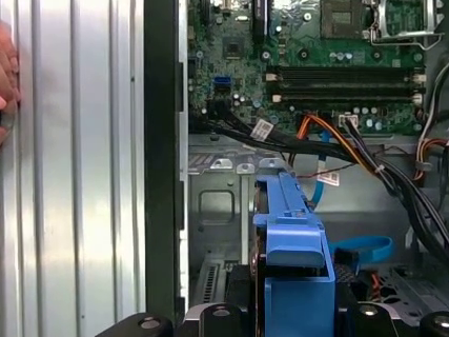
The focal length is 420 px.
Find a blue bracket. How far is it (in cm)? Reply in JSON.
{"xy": [299, 299], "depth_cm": 12.4}
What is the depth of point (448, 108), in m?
0.442
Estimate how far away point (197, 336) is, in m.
0.108
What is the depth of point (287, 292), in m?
0.125
